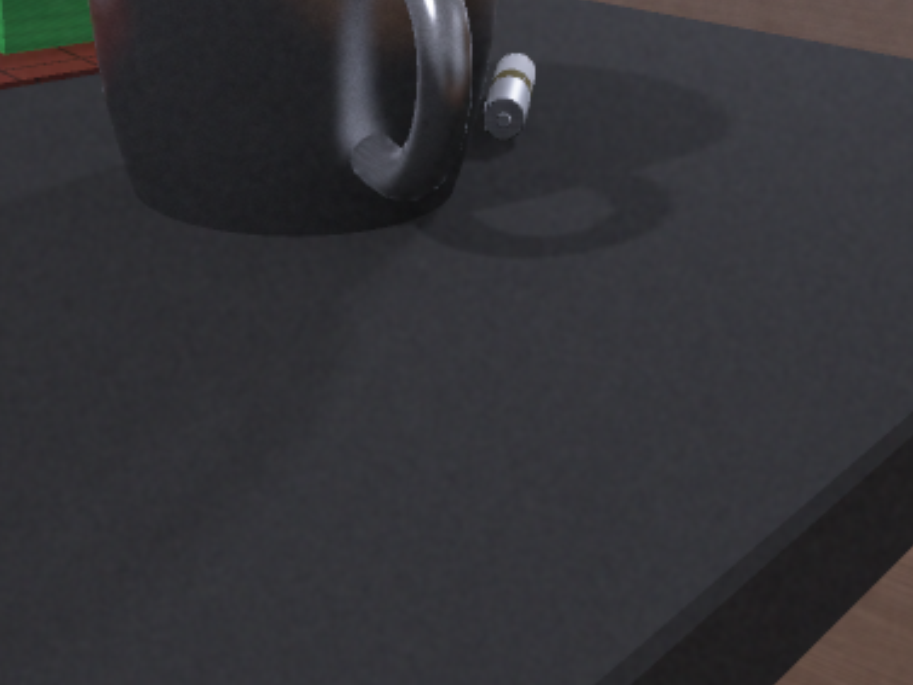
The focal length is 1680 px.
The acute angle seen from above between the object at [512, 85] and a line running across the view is 84 degrees.
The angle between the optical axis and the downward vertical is 66 degrees.
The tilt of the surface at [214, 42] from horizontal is 86 degrees.
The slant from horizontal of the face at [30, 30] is 90 degrees.
